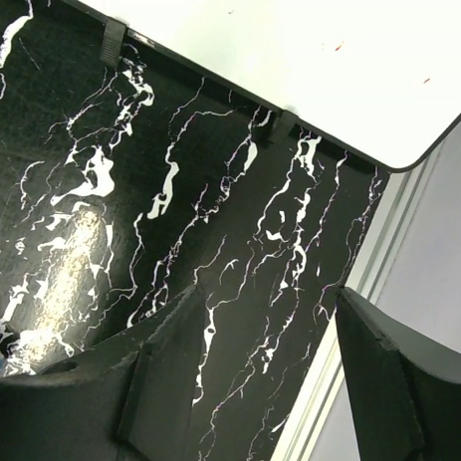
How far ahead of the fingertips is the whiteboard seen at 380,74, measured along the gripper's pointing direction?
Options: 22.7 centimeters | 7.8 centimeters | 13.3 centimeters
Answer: 22.7 centimeters
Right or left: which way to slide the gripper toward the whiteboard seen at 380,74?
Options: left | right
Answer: right
